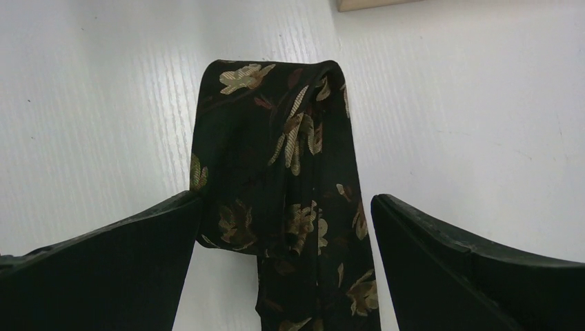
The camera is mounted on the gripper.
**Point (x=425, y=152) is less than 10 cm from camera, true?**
no

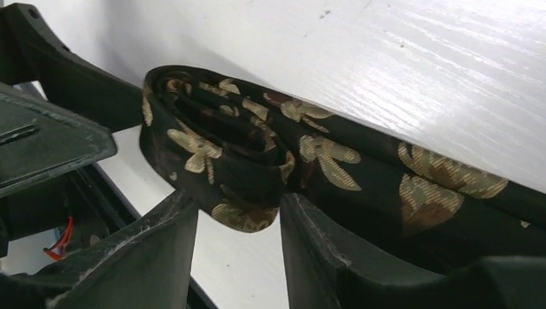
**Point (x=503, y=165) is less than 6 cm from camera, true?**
no

